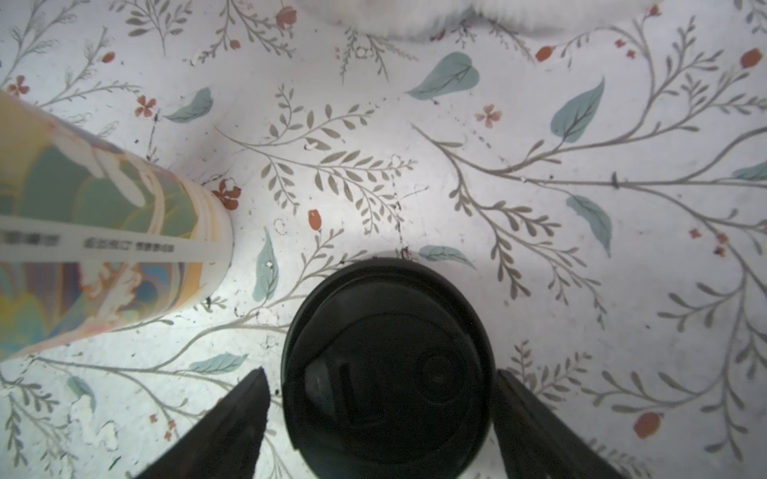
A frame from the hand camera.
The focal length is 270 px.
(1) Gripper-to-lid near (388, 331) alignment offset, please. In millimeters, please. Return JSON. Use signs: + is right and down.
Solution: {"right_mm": 2, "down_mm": -13}
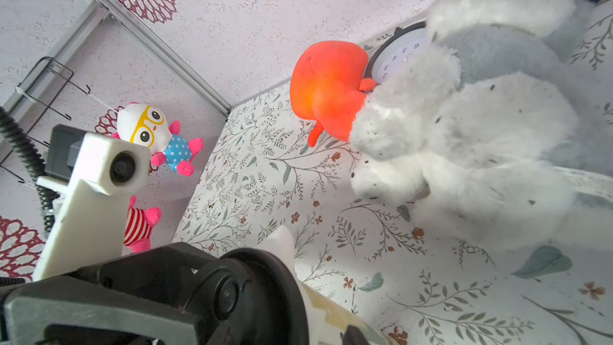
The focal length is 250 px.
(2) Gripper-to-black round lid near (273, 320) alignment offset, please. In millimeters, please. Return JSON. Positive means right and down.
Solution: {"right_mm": -7, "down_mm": -1}
